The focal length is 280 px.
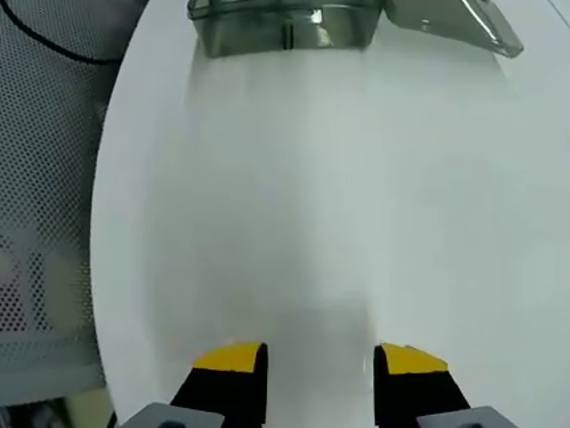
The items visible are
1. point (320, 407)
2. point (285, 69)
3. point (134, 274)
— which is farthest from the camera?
point (285, 69)

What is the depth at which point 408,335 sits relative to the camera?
4.89 inches

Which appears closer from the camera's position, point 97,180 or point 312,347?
point 312,347

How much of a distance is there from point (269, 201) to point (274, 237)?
19mm

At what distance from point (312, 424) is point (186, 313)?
3.50 inches

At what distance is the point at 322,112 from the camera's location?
0.15 metres

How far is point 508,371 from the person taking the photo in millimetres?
112

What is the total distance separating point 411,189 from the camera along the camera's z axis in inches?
5.50

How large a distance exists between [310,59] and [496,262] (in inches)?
6.72

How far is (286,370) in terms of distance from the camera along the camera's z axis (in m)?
0.12

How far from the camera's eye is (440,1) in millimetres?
148

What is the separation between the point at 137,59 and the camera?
17.5 cm

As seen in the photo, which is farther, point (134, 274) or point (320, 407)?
point (134, 274)

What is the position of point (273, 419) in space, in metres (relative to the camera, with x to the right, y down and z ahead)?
(-0.010, 0.107, 0.119)

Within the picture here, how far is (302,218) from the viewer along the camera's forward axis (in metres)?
0.14

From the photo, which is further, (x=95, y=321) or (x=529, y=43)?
(x=529, y=43)

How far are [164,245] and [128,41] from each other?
0.19 meters

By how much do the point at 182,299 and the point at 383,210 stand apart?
0.375 ft

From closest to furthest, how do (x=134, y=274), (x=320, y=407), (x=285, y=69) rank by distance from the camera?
1. (x=320, y=407)
2. (x=134, y=274)
3. (x=285, y=69)

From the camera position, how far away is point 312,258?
136 mm

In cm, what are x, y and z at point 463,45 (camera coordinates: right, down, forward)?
(13.7, -13.7, 16.1)

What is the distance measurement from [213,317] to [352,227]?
8.4cm

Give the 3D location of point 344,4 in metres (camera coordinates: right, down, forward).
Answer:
(0.028, -0.114, 0.119)
